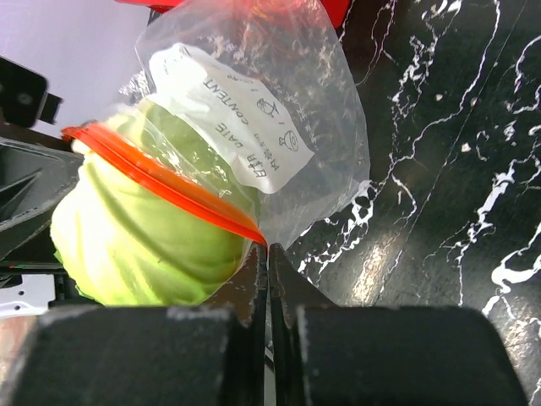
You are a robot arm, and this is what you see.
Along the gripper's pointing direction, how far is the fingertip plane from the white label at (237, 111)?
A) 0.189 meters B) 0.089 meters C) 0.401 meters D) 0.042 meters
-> D)
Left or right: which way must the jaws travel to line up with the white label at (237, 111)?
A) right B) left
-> B)
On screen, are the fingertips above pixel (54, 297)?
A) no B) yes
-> B)
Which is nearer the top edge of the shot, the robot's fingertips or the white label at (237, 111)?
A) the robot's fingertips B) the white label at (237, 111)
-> B)
